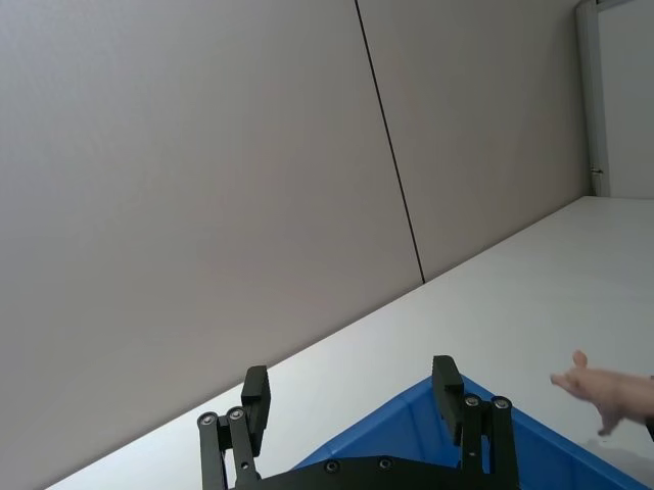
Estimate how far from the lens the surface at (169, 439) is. 0.460 m
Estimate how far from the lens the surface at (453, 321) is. 0.536 m
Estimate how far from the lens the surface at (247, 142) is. 0.498 m
